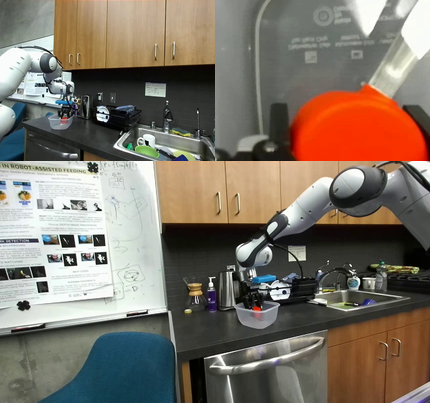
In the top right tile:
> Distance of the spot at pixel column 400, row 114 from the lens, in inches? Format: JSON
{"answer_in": 5.5}
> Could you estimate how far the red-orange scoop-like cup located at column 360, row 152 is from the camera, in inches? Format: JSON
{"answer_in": 5.3}
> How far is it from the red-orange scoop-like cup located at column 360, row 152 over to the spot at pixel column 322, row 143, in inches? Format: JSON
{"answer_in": 0.5}
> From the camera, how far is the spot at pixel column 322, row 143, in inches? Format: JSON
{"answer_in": 5.2}
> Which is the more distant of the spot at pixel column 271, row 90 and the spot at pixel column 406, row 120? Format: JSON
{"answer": "spot at pixel column 271, row 90"}
